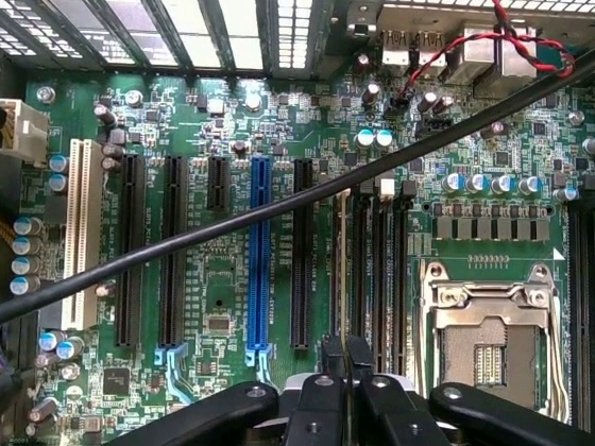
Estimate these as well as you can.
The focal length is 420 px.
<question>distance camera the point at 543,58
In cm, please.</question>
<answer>20.9 centimetres</answer>
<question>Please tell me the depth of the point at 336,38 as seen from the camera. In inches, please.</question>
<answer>7.9 inches</answer>
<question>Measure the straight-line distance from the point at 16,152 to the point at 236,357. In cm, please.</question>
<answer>13.5 centimetres</answer>
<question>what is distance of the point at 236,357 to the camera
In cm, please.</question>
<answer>20.3 centimetres</answer>
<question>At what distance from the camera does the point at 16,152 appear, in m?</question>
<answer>0.186 metres</answer>
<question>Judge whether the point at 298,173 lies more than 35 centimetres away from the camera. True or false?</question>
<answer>false</answer>
